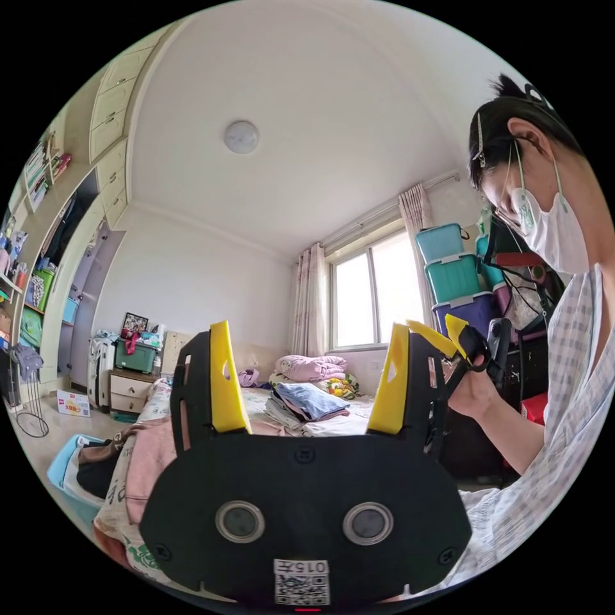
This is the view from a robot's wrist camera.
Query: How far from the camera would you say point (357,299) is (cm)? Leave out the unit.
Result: 292
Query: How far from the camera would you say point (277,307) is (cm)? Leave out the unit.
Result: 361
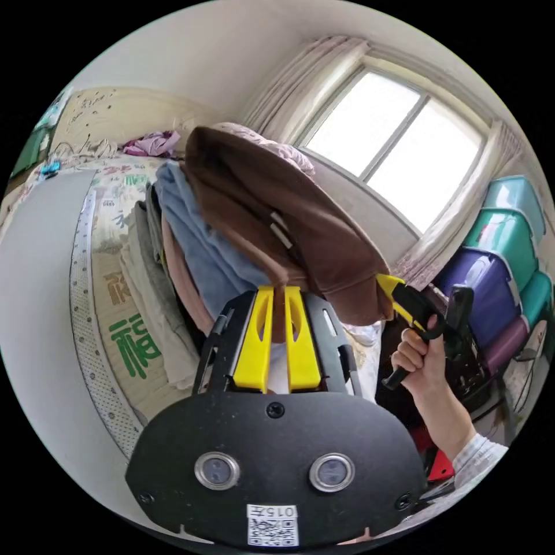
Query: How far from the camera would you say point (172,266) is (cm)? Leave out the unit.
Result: 21
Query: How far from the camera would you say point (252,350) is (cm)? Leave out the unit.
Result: 7
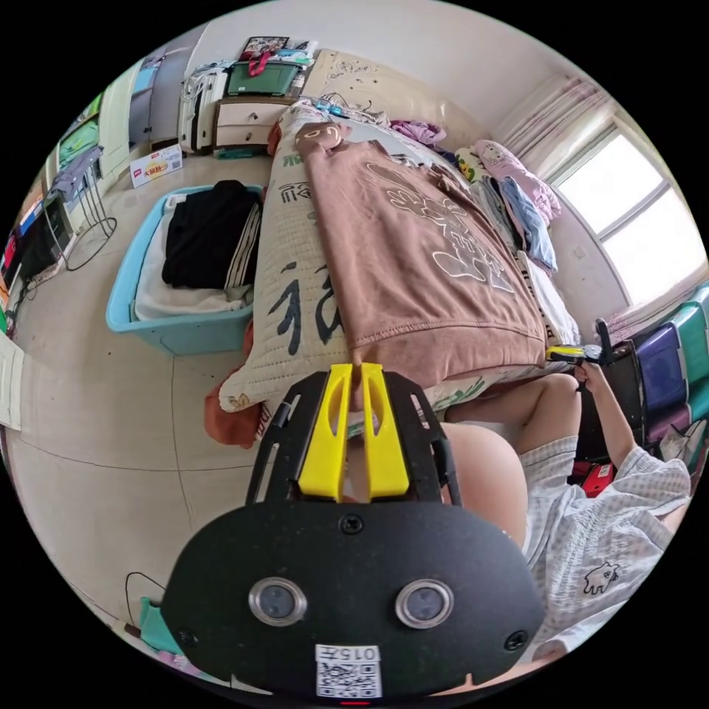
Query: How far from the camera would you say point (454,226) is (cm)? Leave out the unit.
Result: 43
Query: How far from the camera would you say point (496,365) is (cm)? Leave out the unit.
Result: 31
